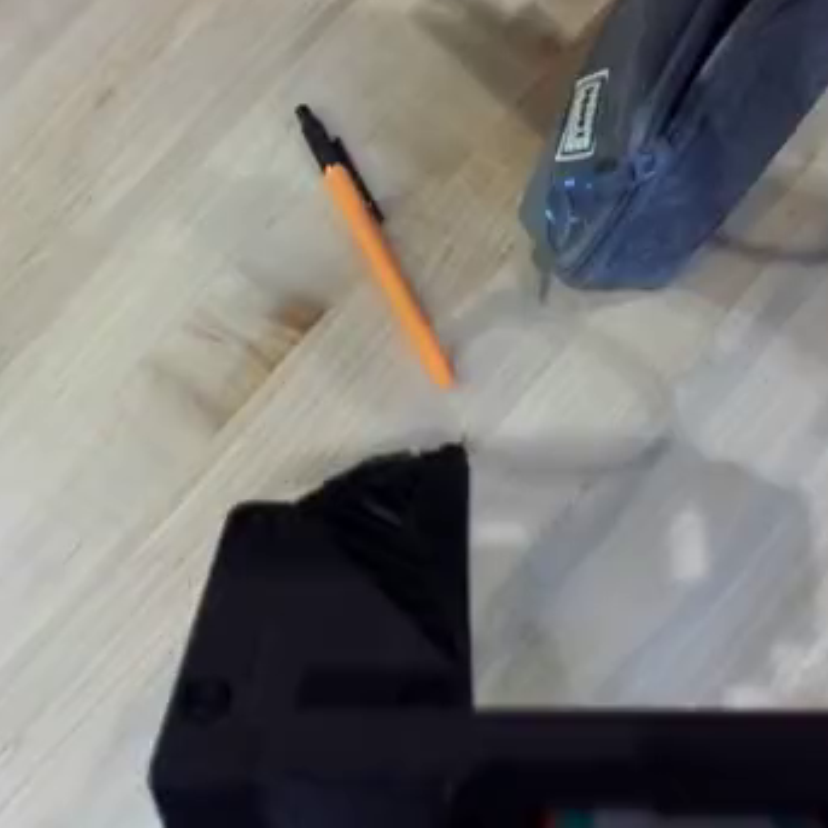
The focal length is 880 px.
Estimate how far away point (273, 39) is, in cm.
41.0
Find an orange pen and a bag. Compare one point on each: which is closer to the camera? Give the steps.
Orange pen: pixel (341, 177), depth ~ 39.2 cm
Bag: pixel (727, 39), depth ~ 31.5 cm
Compare the depths: 31.5 < 39.2
Answer: bag
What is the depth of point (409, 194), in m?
0.40
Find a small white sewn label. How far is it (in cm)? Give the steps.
Location: (578, 143)
Opposite edges: (574, 161), (588, 75)
Size in pixels = sqrt((588 - 574)**2 + (161 - 75)**2) = 87 px
Real size ~ 3.7 cm
Distance from the camera = focal length * real size / size in pixels = 880 * 3.7 / 87 = 37.4 cm
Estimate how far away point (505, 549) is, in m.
0.38
